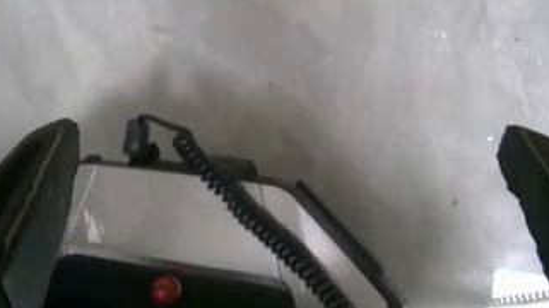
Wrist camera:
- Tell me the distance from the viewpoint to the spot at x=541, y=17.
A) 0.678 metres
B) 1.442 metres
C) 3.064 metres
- A
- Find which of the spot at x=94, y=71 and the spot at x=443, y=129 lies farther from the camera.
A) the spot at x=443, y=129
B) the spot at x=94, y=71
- B
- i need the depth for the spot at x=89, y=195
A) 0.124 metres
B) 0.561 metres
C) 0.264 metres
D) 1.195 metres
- B
